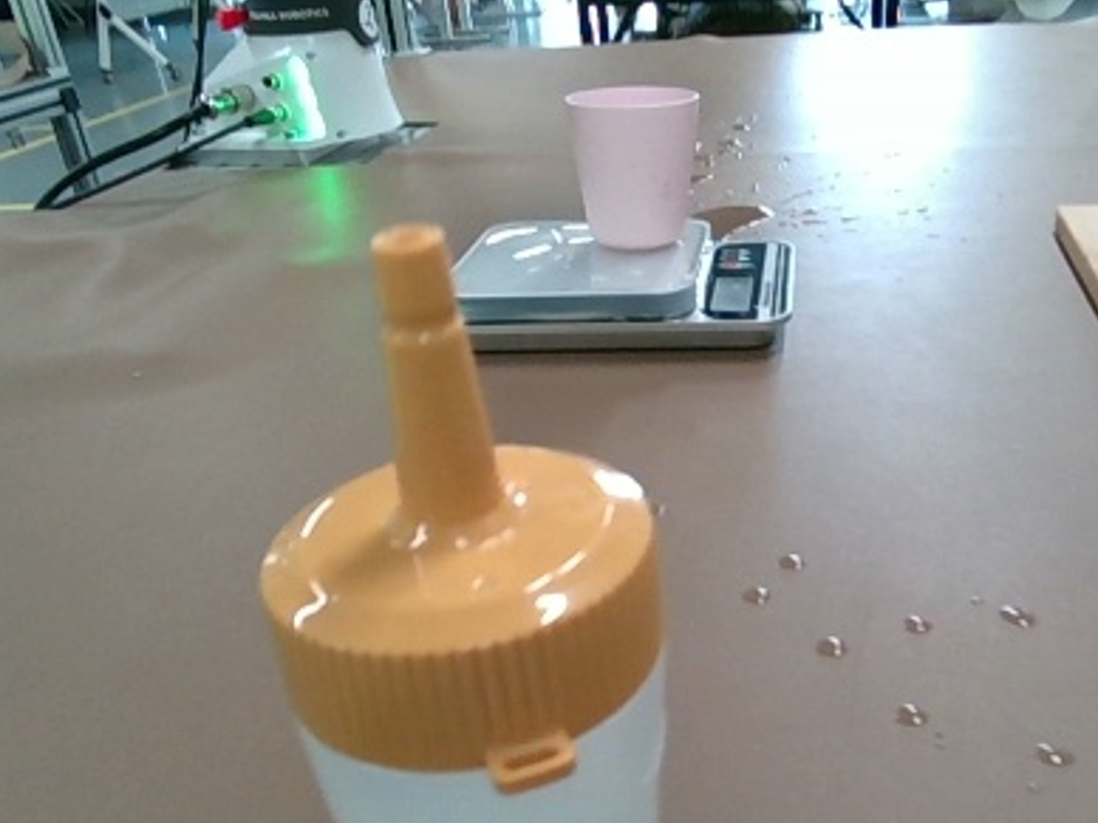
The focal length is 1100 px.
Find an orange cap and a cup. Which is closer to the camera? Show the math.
Orange cap: at (462, 603), depth ≈ 12.7 cm
Cup: at (640, 128), depth ≈ 60.2 cm
Comparison: 12.7 < 60.2
Closer to the camera: orange cap
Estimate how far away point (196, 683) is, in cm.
37.5
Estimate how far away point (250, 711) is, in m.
0.360
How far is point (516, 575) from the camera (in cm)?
13.1
